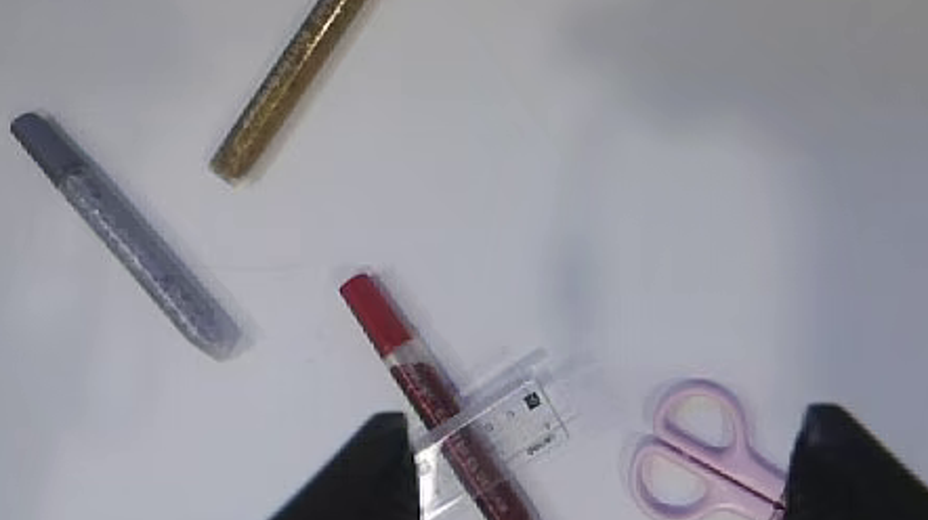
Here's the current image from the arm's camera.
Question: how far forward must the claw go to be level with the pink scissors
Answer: 20.5 centimeters

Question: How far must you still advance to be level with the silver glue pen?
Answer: 28.8 centimeters

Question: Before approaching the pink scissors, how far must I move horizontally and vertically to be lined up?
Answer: Right: 5.8 centimeters, then down: 17.4 centimeters

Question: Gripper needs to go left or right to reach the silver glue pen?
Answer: Left

